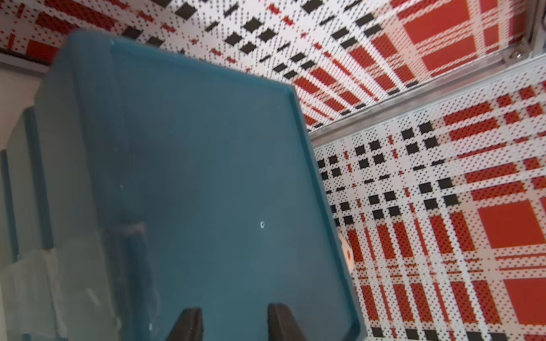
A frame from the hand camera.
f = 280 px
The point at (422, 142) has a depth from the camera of 0.633 meters.
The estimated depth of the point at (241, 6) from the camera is 0.319 meters.
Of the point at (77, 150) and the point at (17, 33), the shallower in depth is the point at (77, 150).
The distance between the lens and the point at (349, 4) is 0.355 meters.
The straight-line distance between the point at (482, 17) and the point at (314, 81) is 0.239 meters.
